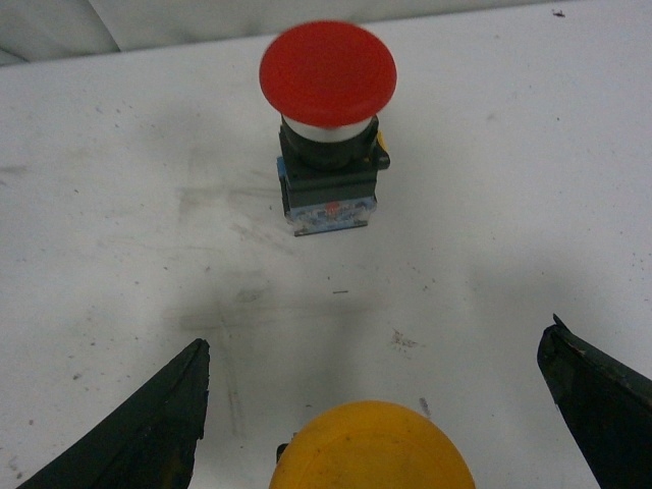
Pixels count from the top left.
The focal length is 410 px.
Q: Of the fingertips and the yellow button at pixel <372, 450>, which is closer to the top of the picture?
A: The fingertips are closer to the top edge than the yellow button at pixel <372, 450>.
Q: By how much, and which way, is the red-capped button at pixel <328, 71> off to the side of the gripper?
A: Roughly 0.3 inches to the left.
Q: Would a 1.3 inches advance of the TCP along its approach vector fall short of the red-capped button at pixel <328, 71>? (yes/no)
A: yes
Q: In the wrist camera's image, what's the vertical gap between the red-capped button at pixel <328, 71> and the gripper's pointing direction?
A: The red-capped button at pixel <328, 71> is 2.2 inches up.
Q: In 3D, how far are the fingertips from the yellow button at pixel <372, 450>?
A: About 1.2 inches straight-line.
